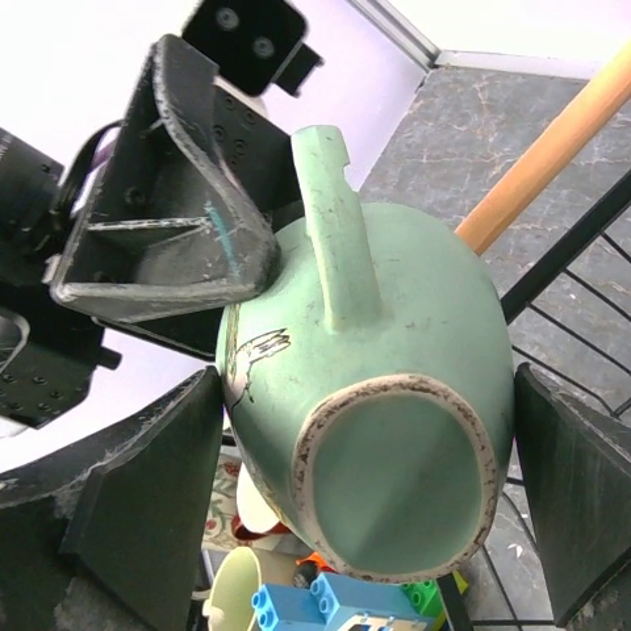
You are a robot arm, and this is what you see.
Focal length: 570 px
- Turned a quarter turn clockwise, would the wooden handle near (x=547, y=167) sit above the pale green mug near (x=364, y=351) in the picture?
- No
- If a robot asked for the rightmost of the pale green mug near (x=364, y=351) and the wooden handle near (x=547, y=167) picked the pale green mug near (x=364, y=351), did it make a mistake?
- Yes
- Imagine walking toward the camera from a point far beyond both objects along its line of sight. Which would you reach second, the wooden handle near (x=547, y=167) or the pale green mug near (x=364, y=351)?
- The pale green mug
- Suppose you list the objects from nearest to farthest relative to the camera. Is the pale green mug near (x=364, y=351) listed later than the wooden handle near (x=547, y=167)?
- No
